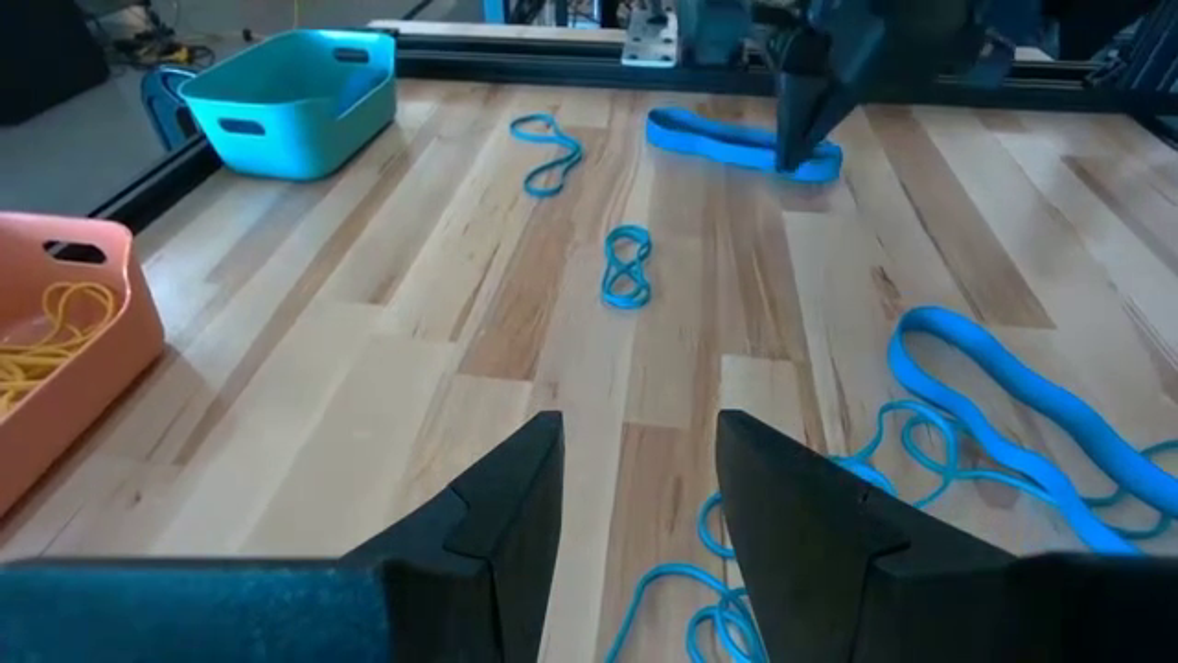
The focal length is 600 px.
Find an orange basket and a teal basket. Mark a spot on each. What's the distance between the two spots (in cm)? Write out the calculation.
Orange basket: pixel (59, 407), depth ≈ 23.6 cm
Teal basket: pixel (313, 67), depth ≈ 50.0 cm
Difference across the image ≈ 25.7 cm
Depth difference = 50.0 - 23.6 = 26.4 cm
Total distance = √(difference across the image² + depth difference²) = √(25.7² + 26.4²) = 36.8 cm
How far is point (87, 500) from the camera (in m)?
0.233
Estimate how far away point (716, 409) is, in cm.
26.9
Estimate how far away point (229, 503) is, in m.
0.232
